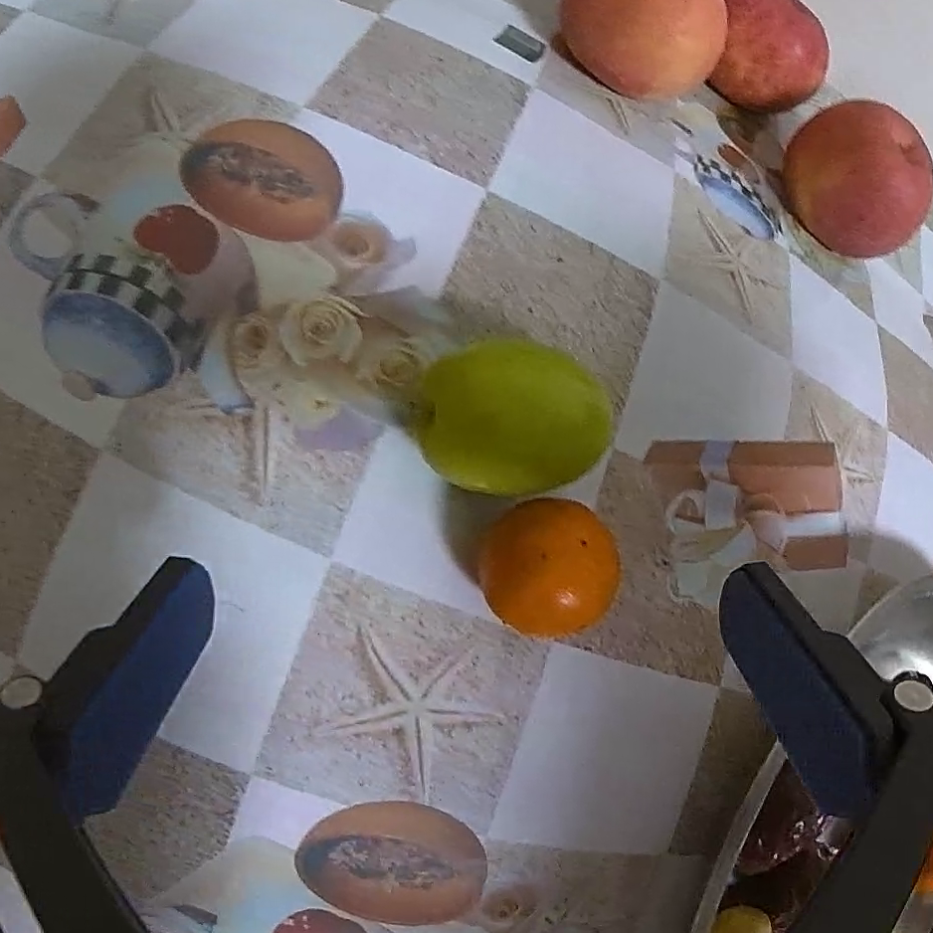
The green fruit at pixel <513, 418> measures 1.9 inches across.
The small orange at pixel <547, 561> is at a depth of 5.4 inches.
